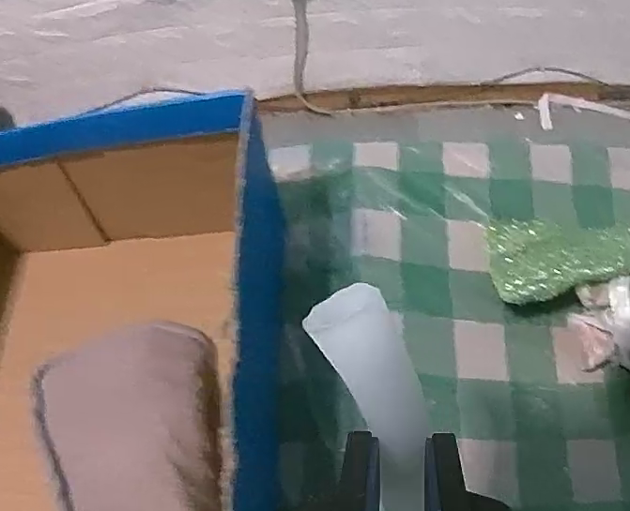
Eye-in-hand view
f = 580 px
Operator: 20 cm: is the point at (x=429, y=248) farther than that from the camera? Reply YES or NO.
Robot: YES
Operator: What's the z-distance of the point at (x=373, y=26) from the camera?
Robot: approx. 83.4 cm
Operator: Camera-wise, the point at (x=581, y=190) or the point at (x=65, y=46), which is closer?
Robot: the point at (x=581, y=190)
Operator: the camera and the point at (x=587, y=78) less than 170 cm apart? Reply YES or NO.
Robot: YES
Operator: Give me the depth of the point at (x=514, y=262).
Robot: approx. 31.2 cm
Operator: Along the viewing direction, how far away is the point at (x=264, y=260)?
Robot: approx. 27.3 cm
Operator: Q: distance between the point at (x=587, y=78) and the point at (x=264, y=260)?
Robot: approx. 83.0 cm
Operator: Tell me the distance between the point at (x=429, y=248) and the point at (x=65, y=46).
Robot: approx. 78.3 cm
